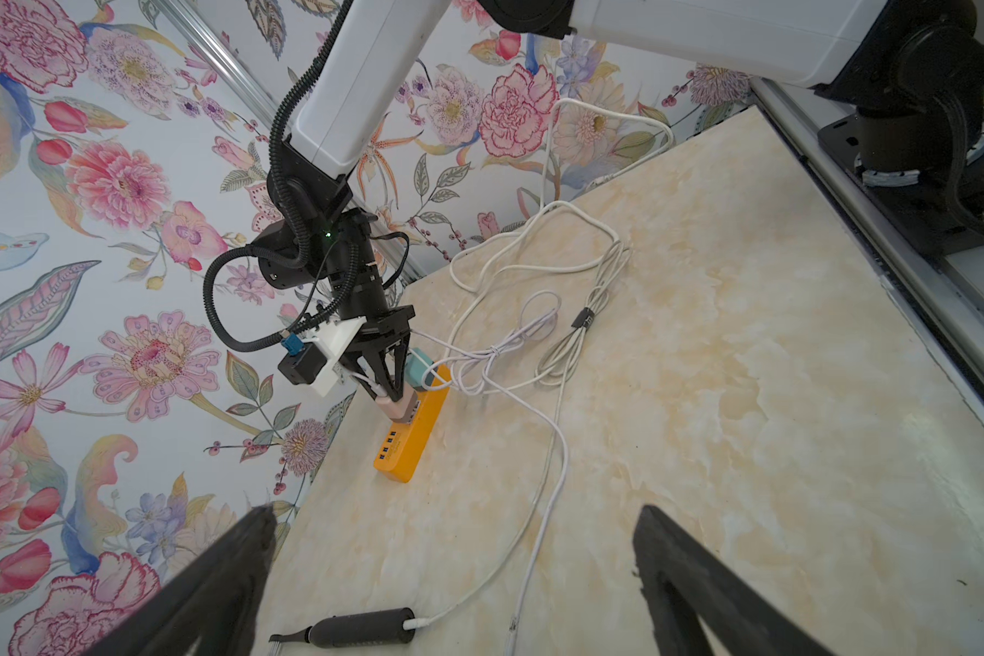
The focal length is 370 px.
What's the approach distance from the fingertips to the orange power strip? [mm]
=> 285 mm
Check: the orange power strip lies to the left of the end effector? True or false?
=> true
